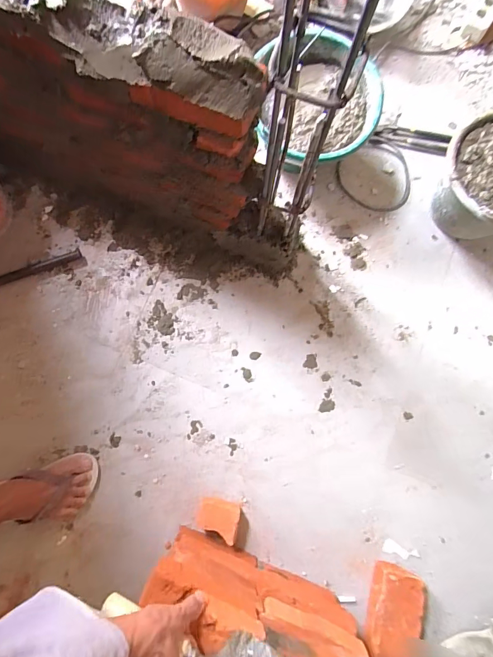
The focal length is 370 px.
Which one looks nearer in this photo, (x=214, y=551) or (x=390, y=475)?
(x=214, y=551)

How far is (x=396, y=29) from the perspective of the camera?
0.899 metres

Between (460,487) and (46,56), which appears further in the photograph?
(460,487)

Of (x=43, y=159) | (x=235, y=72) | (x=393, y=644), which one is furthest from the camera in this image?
(x=43, y=159)

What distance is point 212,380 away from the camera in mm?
795

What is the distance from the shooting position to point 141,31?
0.384 metres

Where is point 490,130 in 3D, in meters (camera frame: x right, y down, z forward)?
(0.468, -0.384, 0.716)

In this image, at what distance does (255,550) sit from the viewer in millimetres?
749

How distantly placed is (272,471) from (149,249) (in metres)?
0.540

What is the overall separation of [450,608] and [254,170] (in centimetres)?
85.5

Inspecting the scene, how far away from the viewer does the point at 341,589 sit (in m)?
0.740

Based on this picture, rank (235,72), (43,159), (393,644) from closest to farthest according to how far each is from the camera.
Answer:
(235,72)
(393,644)
(43,159)

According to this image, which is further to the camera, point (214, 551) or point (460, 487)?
point (460, 487)

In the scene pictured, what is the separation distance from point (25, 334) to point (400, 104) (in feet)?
3.353

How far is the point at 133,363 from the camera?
793 millimetres

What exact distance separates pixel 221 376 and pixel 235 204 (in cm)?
35.7

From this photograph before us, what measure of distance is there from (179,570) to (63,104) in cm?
70.3

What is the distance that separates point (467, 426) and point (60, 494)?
2.667ft

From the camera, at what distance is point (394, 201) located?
2.819 feet

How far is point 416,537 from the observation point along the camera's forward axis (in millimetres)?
758

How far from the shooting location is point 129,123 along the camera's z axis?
1.667ft

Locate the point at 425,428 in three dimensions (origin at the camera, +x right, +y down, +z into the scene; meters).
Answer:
(0.361, 0.200, 0.791)

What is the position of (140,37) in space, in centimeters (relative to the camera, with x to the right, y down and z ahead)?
(-11.8, -32.3, 38.5)
